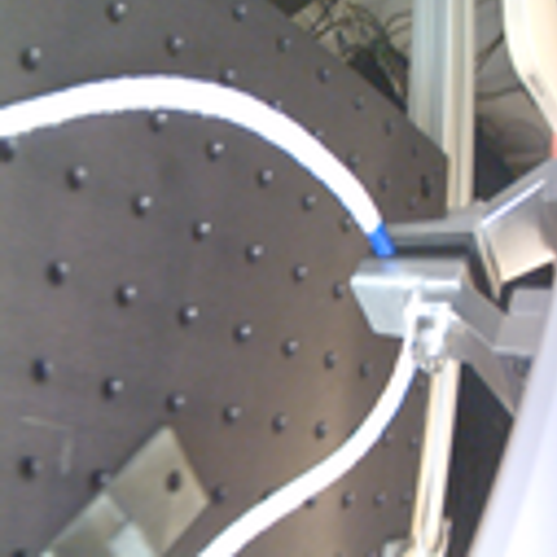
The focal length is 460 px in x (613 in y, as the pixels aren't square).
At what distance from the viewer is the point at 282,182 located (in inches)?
7.42

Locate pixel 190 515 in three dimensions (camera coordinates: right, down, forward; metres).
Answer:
(-0.032, 0.065, 0.157)

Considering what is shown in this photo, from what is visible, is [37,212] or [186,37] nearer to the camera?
[37,212]

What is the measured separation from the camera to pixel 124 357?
0.147m

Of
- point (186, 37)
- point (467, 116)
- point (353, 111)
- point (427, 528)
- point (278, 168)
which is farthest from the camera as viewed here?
point (467, 116)

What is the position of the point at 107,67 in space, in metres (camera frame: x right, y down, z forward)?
(-0.058, -0.054, 0.144)

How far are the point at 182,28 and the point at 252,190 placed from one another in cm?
5.5

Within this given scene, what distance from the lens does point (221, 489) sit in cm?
17.0

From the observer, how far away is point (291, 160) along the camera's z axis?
192 mm

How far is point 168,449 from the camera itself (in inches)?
6.00

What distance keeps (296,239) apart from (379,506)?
0.378ft

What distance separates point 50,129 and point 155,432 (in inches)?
3.30

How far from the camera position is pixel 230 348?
17.2 cm

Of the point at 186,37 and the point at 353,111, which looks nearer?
the point at 186,37

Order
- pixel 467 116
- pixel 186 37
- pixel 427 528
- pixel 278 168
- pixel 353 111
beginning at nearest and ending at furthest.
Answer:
pixel 186 37
pixel 278 168
pixel 353 111
pixel 427 528
pixel 467 116

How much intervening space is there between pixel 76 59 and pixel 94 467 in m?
0.101

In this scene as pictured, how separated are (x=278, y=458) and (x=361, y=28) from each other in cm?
111.5

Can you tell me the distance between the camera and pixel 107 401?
0.143 meters

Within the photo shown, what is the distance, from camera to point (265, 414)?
18.1 cm

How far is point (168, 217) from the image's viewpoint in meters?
0.158

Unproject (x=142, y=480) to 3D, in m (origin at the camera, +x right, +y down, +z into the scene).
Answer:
(-0.046, 0.052, 0.147)

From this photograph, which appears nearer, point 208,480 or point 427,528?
point 208,480

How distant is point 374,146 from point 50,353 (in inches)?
6.55
